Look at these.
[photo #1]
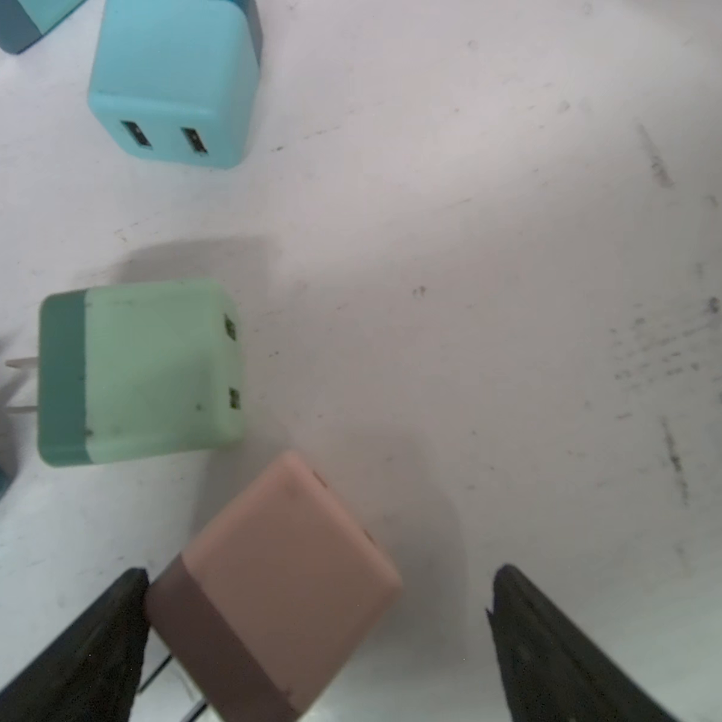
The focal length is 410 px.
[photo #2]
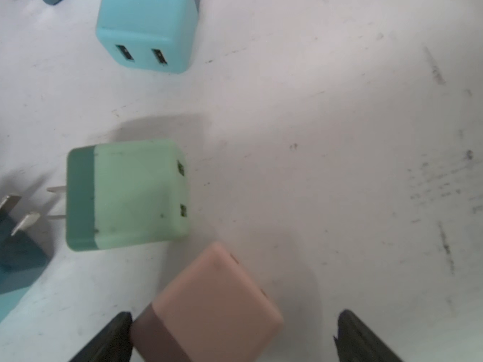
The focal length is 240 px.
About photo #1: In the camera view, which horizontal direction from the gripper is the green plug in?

left

